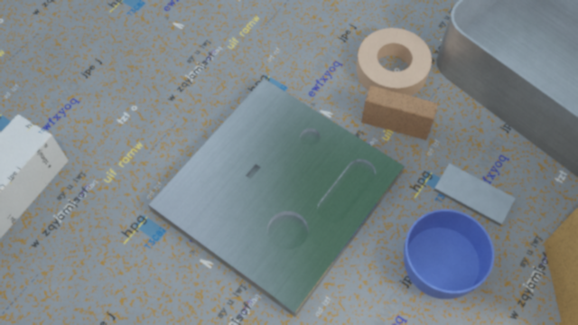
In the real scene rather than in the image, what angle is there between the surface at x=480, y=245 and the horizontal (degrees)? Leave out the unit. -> 82
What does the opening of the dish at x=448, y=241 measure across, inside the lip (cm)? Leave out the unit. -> 6
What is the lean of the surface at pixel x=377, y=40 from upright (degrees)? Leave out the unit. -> 90
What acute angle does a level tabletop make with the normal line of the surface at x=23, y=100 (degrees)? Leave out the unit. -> 90
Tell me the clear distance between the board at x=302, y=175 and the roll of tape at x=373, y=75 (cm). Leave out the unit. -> 5
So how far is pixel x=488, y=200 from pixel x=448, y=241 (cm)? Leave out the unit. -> 5
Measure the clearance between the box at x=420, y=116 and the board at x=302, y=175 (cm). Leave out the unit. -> 2
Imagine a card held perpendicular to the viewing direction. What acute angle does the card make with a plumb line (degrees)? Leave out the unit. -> 63
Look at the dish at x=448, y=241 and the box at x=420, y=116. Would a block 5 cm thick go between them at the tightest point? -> Yes
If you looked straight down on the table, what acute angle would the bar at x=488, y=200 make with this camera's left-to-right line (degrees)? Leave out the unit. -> 32
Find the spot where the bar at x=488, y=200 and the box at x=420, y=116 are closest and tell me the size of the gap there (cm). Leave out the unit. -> 3
